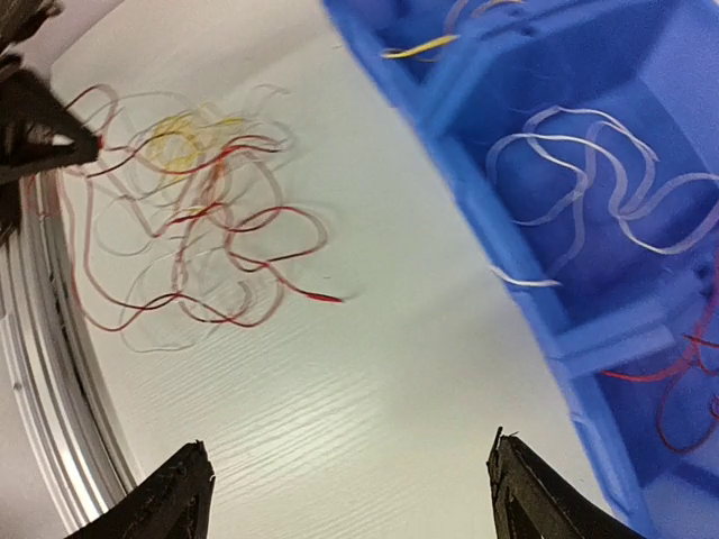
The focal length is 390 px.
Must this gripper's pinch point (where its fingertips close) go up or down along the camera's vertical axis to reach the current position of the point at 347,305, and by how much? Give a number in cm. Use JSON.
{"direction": "up", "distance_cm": 2.8}

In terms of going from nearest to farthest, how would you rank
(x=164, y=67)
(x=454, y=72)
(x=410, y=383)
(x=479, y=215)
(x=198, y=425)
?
(x=454, y=72), (x=479, y=215), (x=410, y=383), (x=198, y=425), (x=164, y=67)

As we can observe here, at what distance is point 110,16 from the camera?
39.8 centimetres

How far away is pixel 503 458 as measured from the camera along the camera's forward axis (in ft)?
0.279

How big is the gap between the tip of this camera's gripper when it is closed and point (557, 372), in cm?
15.9

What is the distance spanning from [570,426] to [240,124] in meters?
0.346

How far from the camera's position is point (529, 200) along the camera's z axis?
0.247m

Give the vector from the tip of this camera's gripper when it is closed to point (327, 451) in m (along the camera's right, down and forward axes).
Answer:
(-0.016, 0.074, 0.154)

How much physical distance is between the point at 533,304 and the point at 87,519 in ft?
1.416

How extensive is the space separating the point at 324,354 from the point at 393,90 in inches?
7.20

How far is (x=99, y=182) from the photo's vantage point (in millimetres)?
333

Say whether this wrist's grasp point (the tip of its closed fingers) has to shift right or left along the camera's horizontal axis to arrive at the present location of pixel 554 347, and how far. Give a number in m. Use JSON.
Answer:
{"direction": "right", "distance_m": 0.109}

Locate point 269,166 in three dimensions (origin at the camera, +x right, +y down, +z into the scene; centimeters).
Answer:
(-6.5, -8.2, 29.3)

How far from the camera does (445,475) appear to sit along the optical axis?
0.753 feet

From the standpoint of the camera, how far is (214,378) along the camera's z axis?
0.272 m

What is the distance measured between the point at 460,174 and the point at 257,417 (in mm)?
213

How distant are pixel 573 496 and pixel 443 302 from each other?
192mm

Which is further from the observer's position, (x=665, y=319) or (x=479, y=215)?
(x=479, y=215)

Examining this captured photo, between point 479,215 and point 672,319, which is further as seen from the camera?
point 479,215

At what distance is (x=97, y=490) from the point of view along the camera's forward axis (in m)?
0.269

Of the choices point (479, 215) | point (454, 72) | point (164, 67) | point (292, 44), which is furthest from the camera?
point (164, 67)

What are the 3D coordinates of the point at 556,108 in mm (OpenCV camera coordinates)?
(151, -120, 241)

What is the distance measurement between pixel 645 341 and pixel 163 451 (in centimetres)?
33.7

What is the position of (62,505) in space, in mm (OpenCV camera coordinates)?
(-300, 244, 270)

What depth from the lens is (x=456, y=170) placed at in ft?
0.685

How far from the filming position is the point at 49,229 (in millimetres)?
338
